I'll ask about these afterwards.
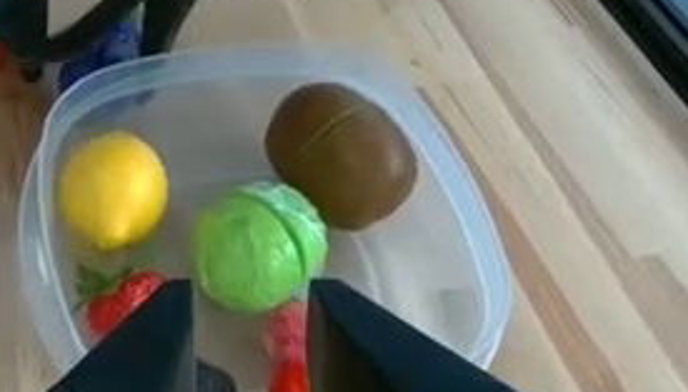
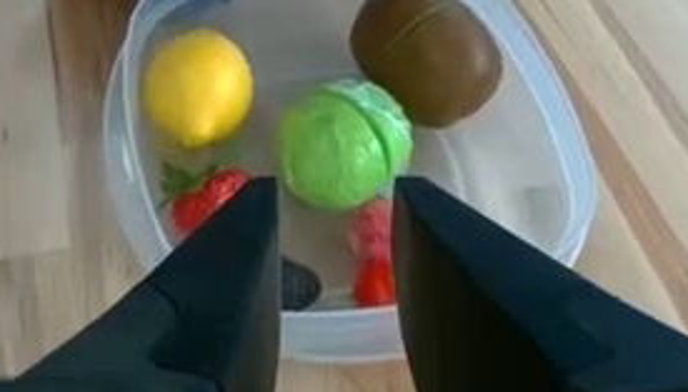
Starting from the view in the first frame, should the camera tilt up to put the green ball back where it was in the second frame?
no

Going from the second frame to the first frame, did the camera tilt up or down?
up

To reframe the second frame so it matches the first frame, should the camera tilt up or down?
up

